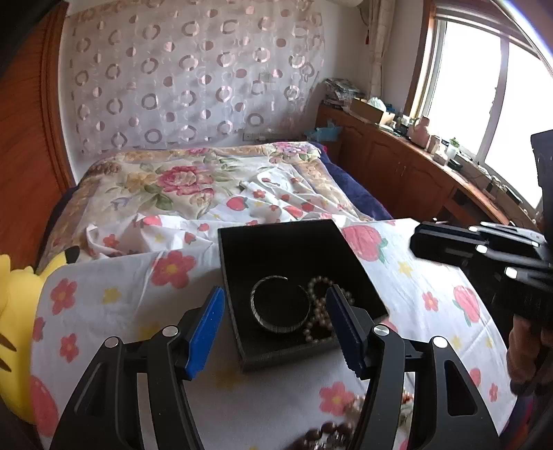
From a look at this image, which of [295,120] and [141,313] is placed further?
[295,120]

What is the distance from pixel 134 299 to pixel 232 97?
1827mm

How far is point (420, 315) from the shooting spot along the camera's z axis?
214 mm

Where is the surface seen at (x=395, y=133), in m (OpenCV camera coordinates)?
(0.915, -0.781, 1.306)

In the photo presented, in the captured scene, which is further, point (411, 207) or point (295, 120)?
point (295, 120)

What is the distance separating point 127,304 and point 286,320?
170 mm

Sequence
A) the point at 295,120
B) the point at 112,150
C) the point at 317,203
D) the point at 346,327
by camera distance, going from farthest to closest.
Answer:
the point at 295,120, the point at 112,150, the point at 317,203, the point at 346,327

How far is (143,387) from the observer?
0.404 ft

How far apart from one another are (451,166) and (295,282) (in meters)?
1.518

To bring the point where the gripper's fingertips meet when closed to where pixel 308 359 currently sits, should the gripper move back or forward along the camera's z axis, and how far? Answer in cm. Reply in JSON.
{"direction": "forward", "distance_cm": 4.1}

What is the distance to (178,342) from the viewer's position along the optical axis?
69 mm

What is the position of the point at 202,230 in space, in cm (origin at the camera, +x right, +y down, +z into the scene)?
(-21.8, -1.5, 60.3)

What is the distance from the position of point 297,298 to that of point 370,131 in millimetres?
1604

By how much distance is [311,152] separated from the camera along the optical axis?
3.788ft

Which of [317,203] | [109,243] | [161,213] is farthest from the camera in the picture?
[317,203]

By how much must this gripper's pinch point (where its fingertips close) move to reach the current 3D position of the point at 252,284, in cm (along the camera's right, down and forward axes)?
(-2.5, 1.7, 9.1)

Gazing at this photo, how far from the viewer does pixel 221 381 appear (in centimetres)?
14.6

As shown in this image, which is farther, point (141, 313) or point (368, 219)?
point (368, 219)

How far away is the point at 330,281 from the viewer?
0.224 meters

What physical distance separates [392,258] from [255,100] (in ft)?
5.970

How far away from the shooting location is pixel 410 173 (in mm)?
1148

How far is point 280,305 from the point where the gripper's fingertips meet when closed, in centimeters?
7.9

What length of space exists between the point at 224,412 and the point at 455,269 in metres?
0.416

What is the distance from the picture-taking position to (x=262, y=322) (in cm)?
18.6

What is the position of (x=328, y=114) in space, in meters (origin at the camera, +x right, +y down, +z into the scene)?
(0.493, -1.144, 1.738)

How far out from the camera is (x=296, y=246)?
232 millimetres

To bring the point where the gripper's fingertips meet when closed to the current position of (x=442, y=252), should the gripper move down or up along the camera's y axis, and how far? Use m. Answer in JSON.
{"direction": "up", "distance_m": 0.025}
